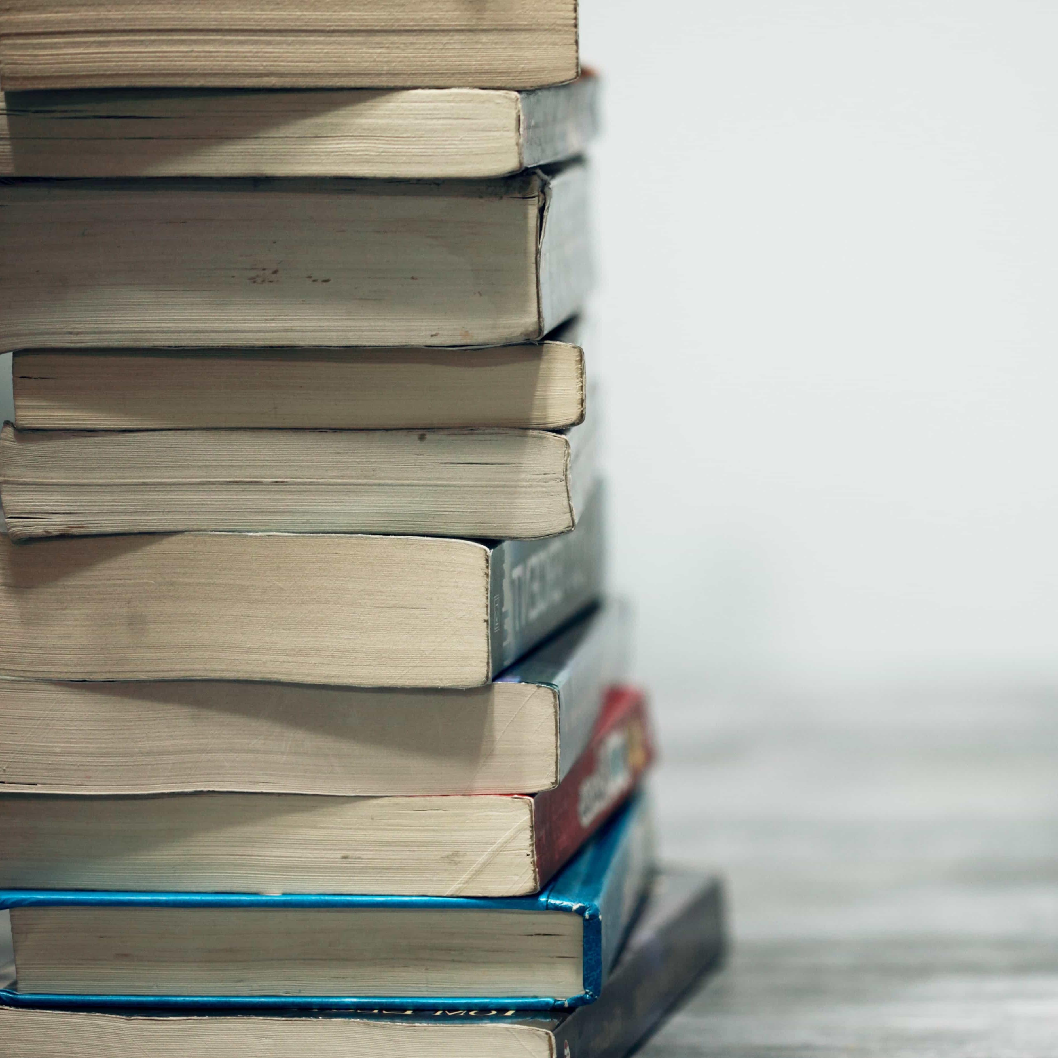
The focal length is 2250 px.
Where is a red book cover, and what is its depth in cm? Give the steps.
Pixel: (592, 782)
Edges: (537, 884), (645, 699)
Apparent size = √((645 - 537)² + (884 - 699)²) = 214 px
Physical size ≈ 4.9 cm
Depth = focal length · physical size / apparent size = 2250 · 4.9 / 214 = 51.5 cm
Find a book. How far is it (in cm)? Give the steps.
Pixel: (304, 388)
Edges: (16, 388), (583, 384)
Apparent size = √((583 - 16)² + (388 - 384)²) = 567 px
Physical size ≈ 11.6 cm
Depth = focal length · physical size / apparent size = 2250 · 11.6 / 567 = 46.0 cm
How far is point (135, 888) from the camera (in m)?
0.47
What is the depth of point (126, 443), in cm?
46.3
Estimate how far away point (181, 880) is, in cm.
47.3
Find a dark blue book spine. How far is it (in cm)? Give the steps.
Pixel: (544, 584)
Edges: (489, 652), (603, 497)
Apparent size = √((603 - 489)² + (652 - 497)²) = 192 px
Physical size ≈ 4.2 cm
Depth = focal length · physical size / apparent size = 2250 · 4.2 / 192 = 49.2 cm
